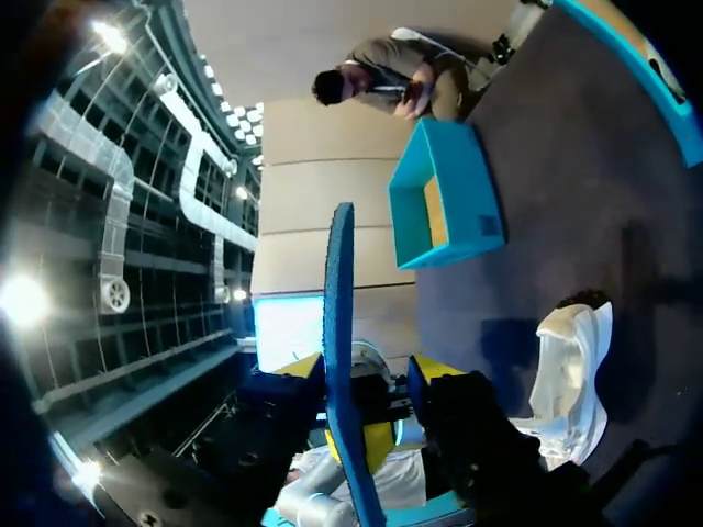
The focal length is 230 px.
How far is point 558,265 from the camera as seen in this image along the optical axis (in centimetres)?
27.9

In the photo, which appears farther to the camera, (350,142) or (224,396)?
(224,396)

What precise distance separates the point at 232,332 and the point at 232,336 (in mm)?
133

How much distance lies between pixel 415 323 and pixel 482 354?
1.653m

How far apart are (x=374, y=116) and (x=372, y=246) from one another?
148.8 cm

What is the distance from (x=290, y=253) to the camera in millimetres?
2100

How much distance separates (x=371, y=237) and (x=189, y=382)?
4.976m

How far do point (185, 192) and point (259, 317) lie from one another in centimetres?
395.4

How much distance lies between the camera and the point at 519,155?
1.076 ft

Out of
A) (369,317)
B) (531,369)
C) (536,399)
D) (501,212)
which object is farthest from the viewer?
(369,317)

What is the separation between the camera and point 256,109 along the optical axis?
4.143m

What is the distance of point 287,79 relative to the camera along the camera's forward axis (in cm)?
113.6

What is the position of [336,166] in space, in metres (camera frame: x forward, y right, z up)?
(2.307, -0.331, 1.119)

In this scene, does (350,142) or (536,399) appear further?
(350,142)

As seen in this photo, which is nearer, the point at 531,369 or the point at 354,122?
the point at 531,369

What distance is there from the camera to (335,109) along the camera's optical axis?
2100 millimetres

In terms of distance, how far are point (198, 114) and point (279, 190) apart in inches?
177.37

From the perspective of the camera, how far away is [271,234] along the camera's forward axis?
2.170m

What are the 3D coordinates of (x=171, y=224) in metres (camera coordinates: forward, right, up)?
(3.665, -4.297, 1.002)

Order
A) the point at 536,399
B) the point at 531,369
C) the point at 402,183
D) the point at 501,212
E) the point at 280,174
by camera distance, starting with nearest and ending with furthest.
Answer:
the point at 536,399, the point at 531,369, the point at 501,212, the point at 402,183, the point at 280,174

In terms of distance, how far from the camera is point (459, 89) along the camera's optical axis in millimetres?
730

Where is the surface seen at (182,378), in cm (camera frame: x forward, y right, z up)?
(334.6, -393.2, -230.8)

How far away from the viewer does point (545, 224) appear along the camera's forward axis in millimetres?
300
